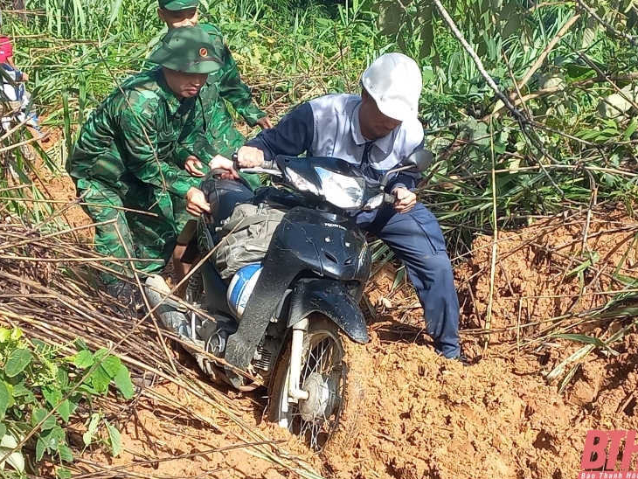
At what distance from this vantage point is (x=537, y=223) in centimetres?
459

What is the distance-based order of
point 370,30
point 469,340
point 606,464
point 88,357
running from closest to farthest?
point 88,357 < point 606,464 < point 469,340 < point 370,30

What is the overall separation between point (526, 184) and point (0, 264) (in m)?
2.80

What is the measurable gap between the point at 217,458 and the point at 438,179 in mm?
2335

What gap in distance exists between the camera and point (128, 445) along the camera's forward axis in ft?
10.8

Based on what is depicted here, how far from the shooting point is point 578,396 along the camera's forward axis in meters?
3.73

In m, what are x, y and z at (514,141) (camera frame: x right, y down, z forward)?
(1.18, -0.59, 4.92)

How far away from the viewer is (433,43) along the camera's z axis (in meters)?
3.14

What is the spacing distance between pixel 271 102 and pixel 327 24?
2.16m

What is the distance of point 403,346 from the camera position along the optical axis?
396 cm

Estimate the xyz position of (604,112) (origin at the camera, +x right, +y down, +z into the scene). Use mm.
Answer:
(1620, -722, 4627)

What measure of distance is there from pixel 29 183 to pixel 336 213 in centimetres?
123

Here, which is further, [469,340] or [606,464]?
[469,340]

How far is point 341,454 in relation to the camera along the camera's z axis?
3.19 m

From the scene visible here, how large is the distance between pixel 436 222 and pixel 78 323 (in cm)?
173

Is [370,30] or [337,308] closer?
[337,308]

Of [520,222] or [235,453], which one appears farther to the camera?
[520,222]

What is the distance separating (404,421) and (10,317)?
1605mm

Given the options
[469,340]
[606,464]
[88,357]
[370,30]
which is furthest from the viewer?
[370,30]

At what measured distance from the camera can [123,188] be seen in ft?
15.3

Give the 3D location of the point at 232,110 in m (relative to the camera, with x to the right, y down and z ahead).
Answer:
(-0.78, -1.16, 7.35)

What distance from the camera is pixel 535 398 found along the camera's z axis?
3.67m

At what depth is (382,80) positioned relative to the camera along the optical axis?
11.2ft
